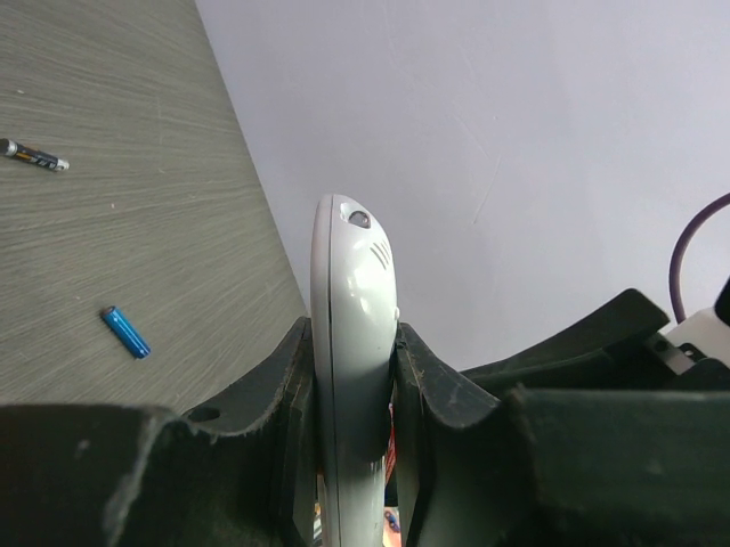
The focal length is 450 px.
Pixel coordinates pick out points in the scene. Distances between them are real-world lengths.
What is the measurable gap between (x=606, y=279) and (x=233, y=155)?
24.16 inches

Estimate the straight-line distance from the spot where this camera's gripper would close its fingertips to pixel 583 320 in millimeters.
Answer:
125

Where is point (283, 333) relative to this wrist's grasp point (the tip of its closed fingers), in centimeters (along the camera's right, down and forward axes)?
(-11.0, 6.0, 46.4)

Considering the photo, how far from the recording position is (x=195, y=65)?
58.6 centimetres

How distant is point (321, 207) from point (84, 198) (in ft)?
0.941

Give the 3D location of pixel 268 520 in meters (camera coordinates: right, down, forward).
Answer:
(-0.015, 0.037, 0.067)

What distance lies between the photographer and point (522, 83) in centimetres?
67.3

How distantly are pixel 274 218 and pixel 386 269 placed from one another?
670 millimetres

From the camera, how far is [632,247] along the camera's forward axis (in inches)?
28.09

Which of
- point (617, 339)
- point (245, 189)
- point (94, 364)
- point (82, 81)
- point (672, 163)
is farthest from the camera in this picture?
point (672, 163)

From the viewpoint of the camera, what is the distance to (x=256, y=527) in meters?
0.064

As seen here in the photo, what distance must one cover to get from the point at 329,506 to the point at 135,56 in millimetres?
488

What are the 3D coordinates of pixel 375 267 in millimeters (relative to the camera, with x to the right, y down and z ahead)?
(2, -2, 99)

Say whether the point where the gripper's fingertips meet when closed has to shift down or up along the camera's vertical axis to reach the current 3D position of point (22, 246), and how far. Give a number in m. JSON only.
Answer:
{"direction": "up", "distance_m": 0.035}

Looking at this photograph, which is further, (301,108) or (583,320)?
(301,108)

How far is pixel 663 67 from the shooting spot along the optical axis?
0.653 m

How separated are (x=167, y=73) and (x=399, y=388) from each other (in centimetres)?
52.3

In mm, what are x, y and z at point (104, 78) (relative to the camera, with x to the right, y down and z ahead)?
(-226, -171, 382)

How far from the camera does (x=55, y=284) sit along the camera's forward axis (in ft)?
0.889

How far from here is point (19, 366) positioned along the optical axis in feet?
0.766

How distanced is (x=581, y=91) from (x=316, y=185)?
0.429 metres

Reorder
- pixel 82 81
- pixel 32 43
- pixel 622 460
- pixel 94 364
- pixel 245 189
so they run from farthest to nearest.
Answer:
pixel 245 189 > pixel 82 81 > pixel 32 43 > pixel 94 364 > pixel 622 460

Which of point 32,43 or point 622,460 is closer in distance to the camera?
point 622,460

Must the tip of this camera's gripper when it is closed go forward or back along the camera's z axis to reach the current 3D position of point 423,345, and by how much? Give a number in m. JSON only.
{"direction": "back", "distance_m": 0.030}

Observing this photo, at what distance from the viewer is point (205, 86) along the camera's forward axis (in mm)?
600

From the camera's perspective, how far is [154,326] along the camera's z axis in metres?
0.352

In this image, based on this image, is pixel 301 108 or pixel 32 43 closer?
pixel 32 43
